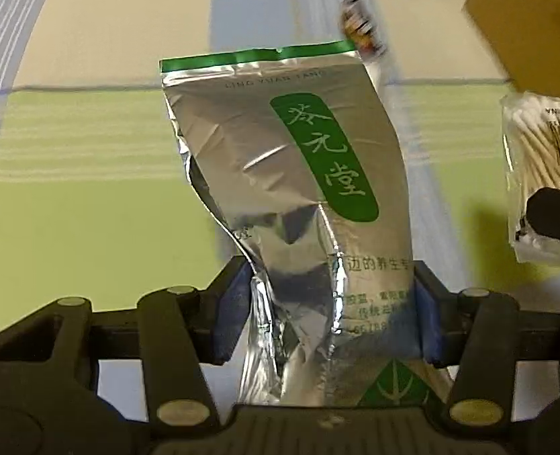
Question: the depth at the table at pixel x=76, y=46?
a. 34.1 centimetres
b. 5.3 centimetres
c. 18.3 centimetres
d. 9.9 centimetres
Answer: a

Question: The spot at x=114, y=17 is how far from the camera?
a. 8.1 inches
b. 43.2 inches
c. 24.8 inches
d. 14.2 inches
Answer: d

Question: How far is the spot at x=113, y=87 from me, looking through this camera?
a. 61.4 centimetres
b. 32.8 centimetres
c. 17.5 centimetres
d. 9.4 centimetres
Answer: b

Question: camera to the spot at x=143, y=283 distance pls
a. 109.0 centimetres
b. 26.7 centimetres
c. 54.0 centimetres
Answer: b

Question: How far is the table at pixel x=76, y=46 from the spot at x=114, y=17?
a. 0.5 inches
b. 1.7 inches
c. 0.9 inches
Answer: b

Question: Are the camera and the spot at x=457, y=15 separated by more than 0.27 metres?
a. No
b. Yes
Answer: b

